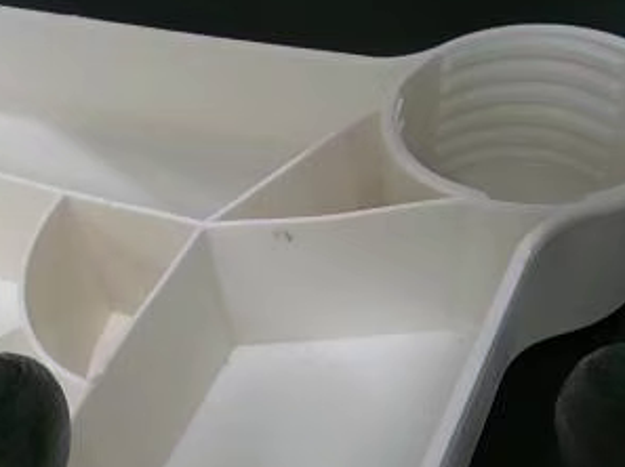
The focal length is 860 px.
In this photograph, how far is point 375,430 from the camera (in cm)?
15.4

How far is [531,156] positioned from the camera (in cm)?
19.3

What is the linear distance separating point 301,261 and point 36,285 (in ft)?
0.173

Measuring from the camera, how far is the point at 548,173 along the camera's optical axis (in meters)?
0.193

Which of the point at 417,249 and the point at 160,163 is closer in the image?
the point at 417,249

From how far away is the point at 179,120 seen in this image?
0.735ft

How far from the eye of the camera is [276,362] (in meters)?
0.168

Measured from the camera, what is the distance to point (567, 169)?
0.627ft

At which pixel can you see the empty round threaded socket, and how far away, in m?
(537, 144), 0.192 m

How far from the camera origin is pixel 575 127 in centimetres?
18.7

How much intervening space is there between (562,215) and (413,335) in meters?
0.038

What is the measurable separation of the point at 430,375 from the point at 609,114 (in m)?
0.067

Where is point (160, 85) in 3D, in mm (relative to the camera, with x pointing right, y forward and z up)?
(-39, 222, 37)

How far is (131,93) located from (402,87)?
0.266ft

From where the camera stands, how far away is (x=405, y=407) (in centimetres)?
15.7

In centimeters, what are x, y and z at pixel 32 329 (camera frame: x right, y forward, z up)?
(-5.4, 16.1, -1.8)
